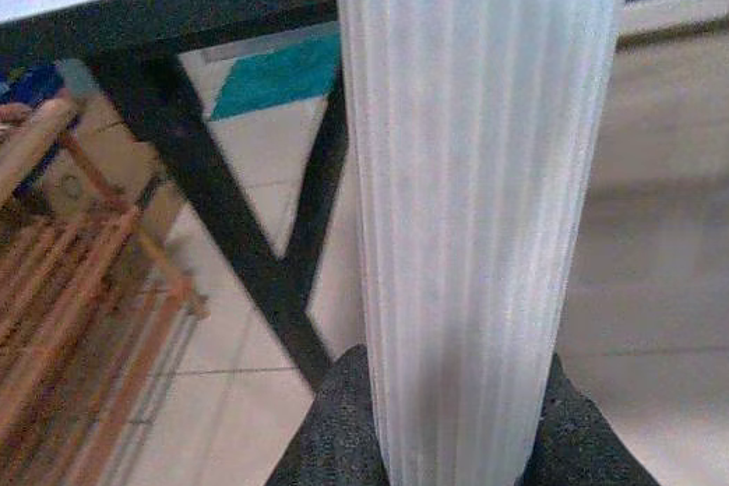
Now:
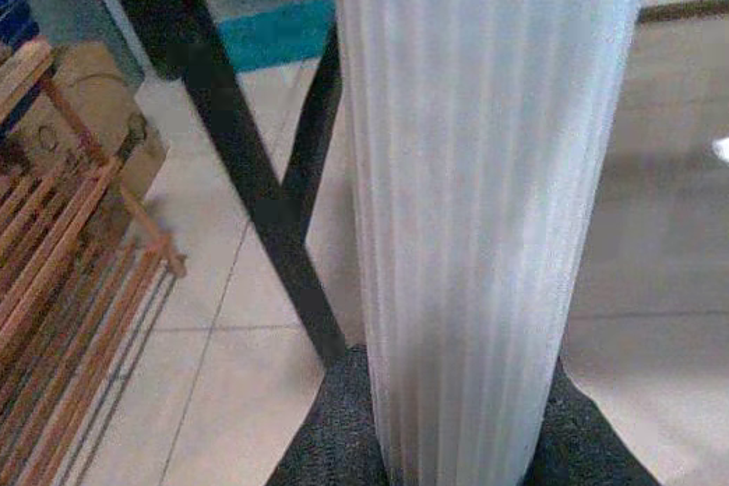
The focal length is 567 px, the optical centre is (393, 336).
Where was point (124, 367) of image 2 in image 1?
[147, 412]
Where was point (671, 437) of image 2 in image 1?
[711, 481]
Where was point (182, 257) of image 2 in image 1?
[203, 298]
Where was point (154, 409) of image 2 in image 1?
[175, 455]
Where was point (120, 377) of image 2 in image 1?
[142, 422]
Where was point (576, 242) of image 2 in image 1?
on the gripper
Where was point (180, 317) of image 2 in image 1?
[202, 359]
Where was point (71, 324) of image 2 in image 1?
[96, 369]
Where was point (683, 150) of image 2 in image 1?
[714, 170]
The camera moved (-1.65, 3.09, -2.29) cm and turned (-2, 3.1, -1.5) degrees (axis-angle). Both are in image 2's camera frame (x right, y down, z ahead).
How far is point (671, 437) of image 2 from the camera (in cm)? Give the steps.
Same point in image 1: (711, 481)
Lens distortion: small
Without the rotation = (711, 481) rotated by (2, -3.1, 1.5) degrees = (666, 464)
Parallax in y = 464 − 437 = 27 px
Pixels from centre = 464 − 336 = 128 px
Depth = (focal length × move down − pixels from centre × move ahead) ÷ parallax = (567 × 3.09 − 128 × (-2.29)) ÷ 27 = (1752.03 − (-293.12)) ÷ 27 = 2045.15 ÷ 27 = 75.7 cm
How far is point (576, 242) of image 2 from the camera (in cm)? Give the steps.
Same point in image 1: it moves with the camera, so can't triangulate
Depth ≈ 5.6 cm
